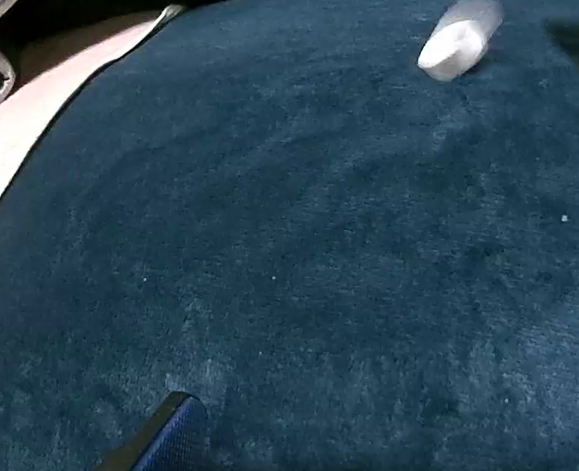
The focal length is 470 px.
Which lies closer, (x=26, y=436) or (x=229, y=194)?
(x=26, y=436)

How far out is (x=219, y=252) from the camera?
5.38 inches

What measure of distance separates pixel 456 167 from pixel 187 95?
0.447 feet

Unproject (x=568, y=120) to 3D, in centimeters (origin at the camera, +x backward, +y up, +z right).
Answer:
(-15.1, 4.6, 10.4)

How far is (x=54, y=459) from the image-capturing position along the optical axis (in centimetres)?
10.1

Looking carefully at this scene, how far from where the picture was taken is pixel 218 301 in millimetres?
124

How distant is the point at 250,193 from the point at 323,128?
0.041m

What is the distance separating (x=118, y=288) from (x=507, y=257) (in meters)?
0.113

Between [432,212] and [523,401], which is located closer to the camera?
[523,401]

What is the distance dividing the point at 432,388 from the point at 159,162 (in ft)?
0.439

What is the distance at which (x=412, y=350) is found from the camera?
10.2 cm

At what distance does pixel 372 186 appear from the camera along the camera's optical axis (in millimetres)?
143

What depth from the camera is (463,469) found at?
8.0 cm

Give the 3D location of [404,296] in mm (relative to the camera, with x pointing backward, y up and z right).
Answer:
(-112, -15, 29)

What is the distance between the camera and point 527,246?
11.5 cm

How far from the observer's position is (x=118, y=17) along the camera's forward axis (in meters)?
0.368

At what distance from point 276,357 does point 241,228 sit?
47 millimetres

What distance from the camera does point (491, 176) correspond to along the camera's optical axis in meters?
0.136

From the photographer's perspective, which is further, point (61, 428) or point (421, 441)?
point (61, 428)

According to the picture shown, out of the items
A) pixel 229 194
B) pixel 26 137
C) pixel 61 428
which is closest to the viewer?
pixel 61 428

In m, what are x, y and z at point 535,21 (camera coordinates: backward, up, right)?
(-0.221, 0.128, 0.134)

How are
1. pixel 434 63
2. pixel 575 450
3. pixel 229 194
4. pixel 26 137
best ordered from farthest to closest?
pixel 26 137 > pixel 434 63 > pixel 229 194 > pixel 575 450
